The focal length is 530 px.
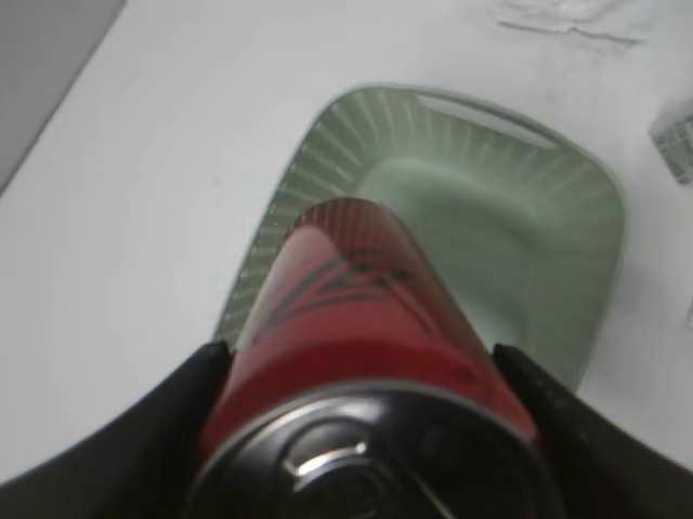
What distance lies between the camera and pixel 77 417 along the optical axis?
37.7 centimetres

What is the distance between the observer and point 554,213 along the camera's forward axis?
0.30 metres

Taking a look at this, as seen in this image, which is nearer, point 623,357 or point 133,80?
point 623,357

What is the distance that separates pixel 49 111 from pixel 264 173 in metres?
0.18

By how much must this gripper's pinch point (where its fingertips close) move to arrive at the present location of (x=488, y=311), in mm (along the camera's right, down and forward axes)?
(81, 6, 193)

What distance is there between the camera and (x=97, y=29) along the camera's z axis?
1.279ft

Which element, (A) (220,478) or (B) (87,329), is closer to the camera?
(A) (220,478)

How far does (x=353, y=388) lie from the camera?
75 mm

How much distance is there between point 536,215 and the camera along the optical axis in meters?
0.31

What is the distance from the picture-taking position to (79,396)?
377mm

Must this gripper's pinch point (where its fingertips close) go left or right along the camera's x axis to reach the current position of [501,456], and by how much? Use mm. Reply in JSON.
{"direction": "right", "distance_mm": 20}

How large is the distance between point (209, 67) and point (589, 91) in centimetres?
24.3

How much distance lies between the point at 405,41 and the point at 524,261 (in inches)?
6.06

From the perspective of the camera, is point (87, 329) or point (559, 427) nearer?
point (559, 427)

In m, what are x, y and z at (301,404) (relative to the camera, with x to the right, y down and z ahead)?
(-0.006, 0.023, 0.075)

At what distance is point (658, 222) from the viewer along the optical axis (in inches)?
11.87

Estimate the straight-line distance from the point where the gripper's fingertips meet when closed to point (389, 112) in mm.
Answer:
203

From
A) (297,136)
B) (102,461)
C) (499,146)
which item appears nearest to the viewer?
(102,461)

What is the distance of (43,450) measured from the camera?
38.2 centimetres

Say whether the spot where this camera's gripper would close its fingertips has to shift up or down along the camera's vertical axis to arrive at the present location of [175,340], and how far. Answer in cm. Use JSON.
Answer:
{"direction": "down", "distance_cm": 3.1}

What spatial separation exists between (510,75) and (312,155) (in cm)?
13.9

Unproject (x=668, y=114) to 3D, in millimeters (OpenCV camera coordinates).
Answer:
(180, -72, 300)

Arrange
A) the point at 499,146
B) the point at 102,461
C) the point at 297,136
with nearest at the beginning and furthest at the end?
the point at 102,461
the point at 499,146
the point at 297,136

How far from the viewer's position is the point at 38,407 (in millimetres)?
384

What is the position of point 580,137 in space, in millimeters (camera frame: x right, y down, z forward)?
(136, -60, 312)

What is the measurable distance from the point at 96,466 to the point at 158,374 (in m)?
0.31

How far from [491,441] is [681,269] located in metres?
0.27
